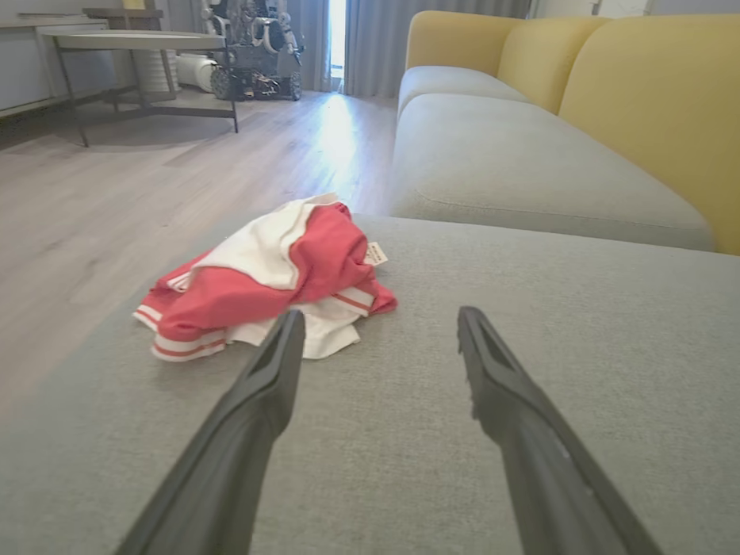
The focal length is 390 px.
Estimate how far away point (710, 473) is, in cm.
21.3
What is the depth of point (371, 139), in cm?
224.9
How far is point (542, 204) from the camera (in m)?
0.648
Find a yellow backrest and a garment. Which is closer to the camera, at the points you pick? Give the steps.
Yellow backrest: pixel (733, 100), depth ~ 68.7 cm
Garment: pixel (285, 264), depth ~ 27.0 cm
Depths: 27.0 < 68.7
Answer: garment
